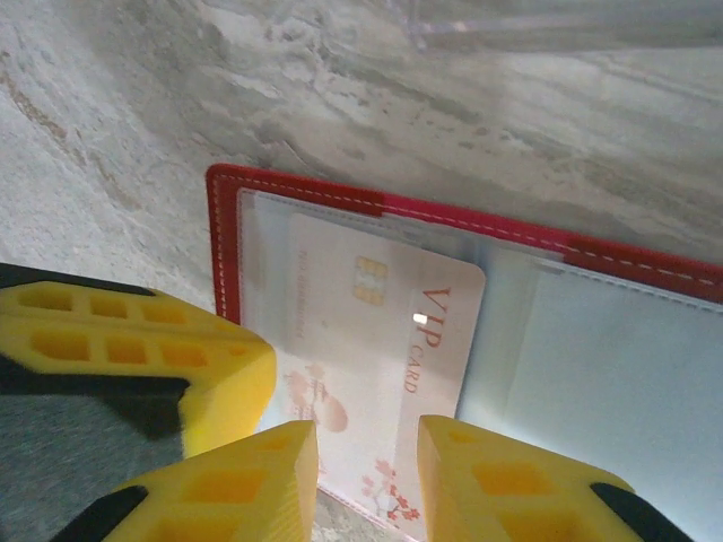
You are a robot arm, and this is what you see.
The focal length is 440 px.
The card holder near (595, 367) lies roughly 5 centimeters from the fingertips.
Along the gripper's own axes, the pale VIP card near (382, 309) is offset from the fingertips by 0 centimeters to the right, 1 centimeter up and 3 centimeters forward.
